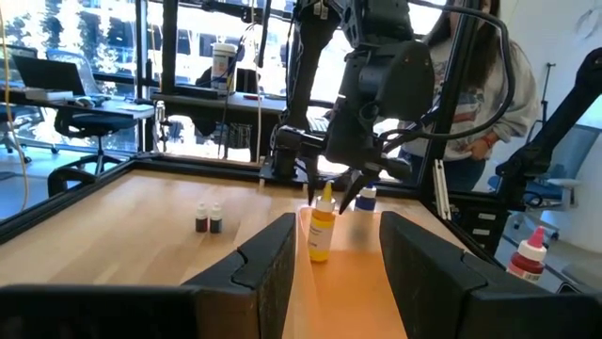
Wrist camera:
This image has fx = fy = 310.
If this photo were flipped top-to-bottom, would the red-capped bottle at (525, 266) be to the right or left of the yellow bottle at (323, 213)? Answer: Right.
If the screen darkens row by row starting at the bottom, which of the yellow bottle at (323, 213) or the red-capped bottle at (525, 266) goes dark first? Answer: The red-capped bottle.
